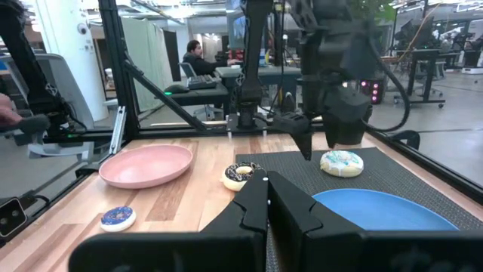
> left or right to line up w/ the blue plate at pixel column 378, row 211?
Right for the blue plate.
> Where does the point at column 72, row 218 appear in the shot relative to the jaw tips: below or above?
The point at column 72, row 218 appears below the jaw tips in the shot.
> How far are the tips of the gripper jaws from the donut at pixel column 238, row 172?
My estimate: 36.6 cm.
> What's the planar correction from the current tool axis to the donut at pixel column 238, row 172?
It's 1.7 cm left and 17.2 cm down in the gripper's frame.
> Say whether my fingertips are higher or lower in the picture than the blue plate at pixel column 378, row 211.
In the picture, the fingertips appear higher than the blue plate at pixel column 378, row 211.
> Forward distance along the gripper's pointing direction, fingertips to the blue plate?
Roughly 20.5 cm ahead of the tips.
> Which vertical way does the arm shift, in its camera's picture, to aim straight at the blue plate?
The answer is down.
